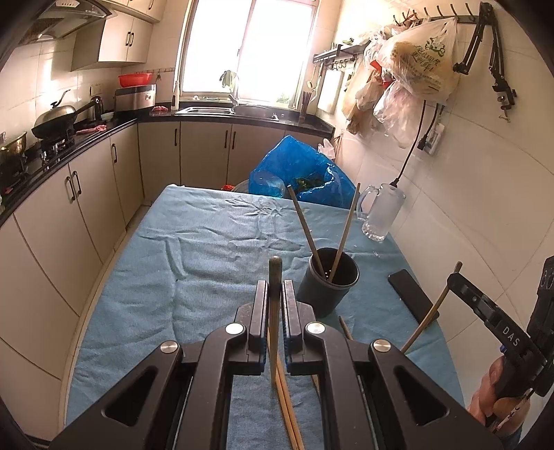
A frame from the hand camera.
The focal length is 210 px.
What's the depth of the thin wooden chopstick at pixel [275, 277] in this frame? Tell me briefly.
I'd say 11.9 cm.
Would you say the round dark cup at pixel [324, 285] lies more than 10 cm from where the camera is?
Yes.
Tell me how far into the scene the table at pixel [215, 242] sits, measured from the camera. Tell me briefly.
Around 44.1 cm.
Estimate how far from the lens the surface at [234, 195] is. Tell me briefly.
About 60.0 cm from the camera.
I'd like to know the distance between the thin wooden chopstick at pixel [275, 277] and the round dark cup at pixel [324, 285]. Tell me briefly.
19.2 cm or so.
